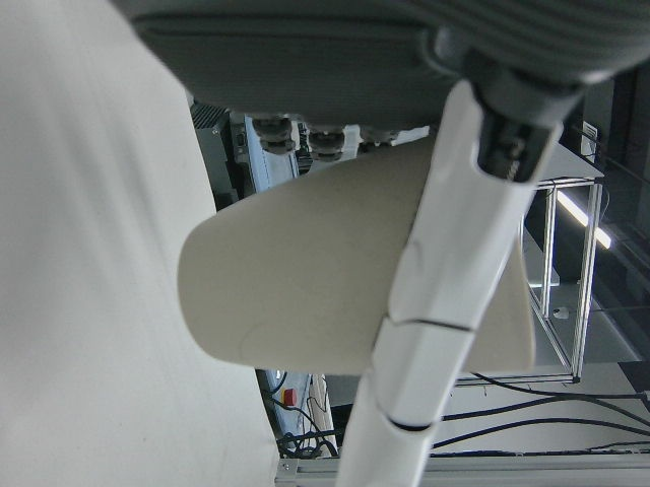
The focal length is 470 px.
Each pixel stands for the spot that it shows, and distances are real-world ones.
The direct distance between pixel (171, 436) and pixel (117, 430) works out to 66mm.
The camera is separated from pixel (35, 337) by 217mm.
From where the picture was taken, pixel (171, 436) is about 330mm away.
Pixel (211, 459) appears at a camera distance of 392mm.
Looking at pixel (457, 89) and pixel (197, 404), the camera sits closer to pixel (457, 89).
